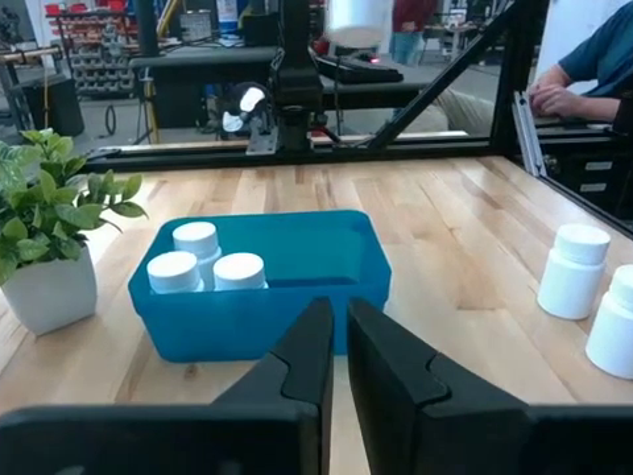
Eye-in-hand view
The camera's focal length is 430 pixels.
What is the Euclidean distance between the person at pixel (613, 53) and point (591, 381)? That's roughly 49.1 inches.
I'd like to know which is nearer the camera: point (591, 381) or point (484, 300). The nearer one is point (591, 381).
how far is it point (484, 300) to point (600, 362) It's about 3.8 inches.
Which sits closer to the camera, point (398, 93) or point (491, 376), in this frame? Pretty sure it's point (491, 376).
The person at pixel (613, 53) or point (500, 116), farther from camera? Probably the person at pixel (613, 53).
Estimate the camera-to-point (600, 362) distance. The depth is 12.2 inches.
